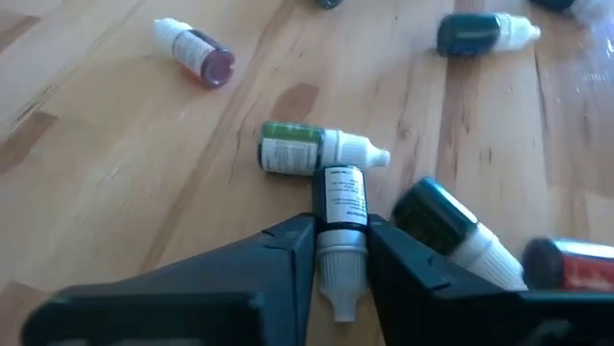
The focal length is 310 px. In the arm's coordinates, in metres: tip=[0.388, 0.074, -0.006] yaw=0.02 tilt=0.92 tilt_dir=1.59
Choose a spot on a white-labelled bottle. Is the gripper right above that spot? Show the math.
White-labelled bottle: pixel (342, 196)
Spot straight below the gripper: (342, 227)
Error right in the image: about -0.001 m
Error up in the image: about 0.005 m
Image right, in the arm's axes = (cos(yaw), sin(yaw)) = (cos(0.02), sin(0.02)) = (1.000, 0.020)
Image up, in the arm's axes = (-sin(yaw), cos(yaw)) = (-0.020, 1.000)
Move = error right * image right + error up * image up = -0.001 * (1.000, 0.020) + 0.005 * (-0.020, 1.000) = (-0.001, 0.005) m
New position = tip + move = (0.388, 0.074) + (-0.001, 0.005) = (0.387, 0.079) m
Length of the move = sqrt((-0.001)^2 + 0.005^2) = 0.005 m
Lined up (within 0.02 m)? 0.005 < 0.02, so yes
